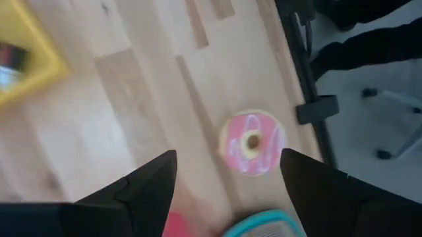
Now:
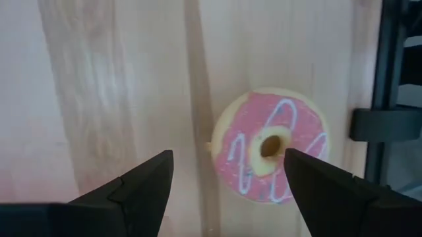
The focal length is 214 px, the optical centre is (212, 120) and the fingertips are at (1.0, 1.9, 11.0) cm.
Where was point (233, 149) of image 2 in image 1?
[231, 148]
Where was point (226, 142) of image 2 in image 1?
[227, 145]
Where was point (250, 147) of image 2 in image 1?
[241, 144]
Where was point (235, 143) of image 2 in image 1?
[232, 144]
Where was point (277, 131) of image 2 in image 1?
[252, 133]
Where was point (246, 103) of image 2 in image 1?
[231, 122]
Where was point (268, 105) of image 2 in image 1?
[242, 120]
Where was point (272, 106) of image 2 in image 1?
[245, 120]
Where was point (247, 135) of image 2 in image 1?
[237, 139]
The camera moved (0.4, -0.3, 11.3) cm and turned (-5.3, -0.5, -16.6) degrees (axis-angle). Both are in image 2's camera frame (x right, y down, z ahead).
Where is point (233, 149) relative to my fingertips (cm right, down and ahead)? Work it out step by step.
Same point in image 1: (231, 148)
Lens distortion: small
With the camera's turn undone = (231, 148) rotated by (5.3, 0.5, 16.6) degrees = (227, 133)
Shift in y = 133 - 149 = -16 px
Pixels from centre = 133 - 120 = 13 px
Depth = (focal length * move down - pixels from centre * move ahead) / shift = (214 * (-0.3) - 13 * 11.3) / (-16) = (-64.2 - 146.9) / (-16) = -211.1 / (-16) = 13.2 cm
Right of the camera = (x - centre x) * depth / focal length = (233 - 212) * 13.2 / 214 = 1.3 cm
Down from the camera = (y - centre y) * depth / focal length = (149 - 120) * 13.2 / 214 = 1.8 cm
From the fingertips = (right, down, depth) - fingertips = (1.3, 1.8, 13.2) - (1.0, 1.9, 11.0) = (0.3, -0.1, 2.2) cm
If I closed now, would that point be between the fingertips? no
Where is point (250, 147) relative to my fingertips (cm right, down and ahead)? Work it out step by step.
Same point in image 1: (241, 144)
Lens distortion: small
With the camera's turn undone = (241, 144) rotated by (5.3, 0.5, 16.6) degrees = (237, 132)
Shift in y = 132 - 147 = -15 px
Pixels from centre = 132 - 120 = 12 px
Depth = (focal length * move down - pixels from centre * move ahead) / shift = (214 * (-0.3) - 12 * 11.3) / (-15) = (-64.2 - 135.6) / (-15) = -199.8 / (-15) = 13.3 cm
Right of the camera = (x - centre x) * depth / focal length = (250 - 212) * 13.3 / 214 = 2.4 cm
Down from the camera = (y - centre y) * depth / focal length = (147 - 120) * 13.3 / 214 = 1.7 cm
From the fingertips = (right, down, depth) - fingertips = (2.4, 1.7, 13.3) - (1.0, 1.9, 11.0) = (1.4, -0.2, 2.3) cm
If I closed now, would that point be between the fingertips? no
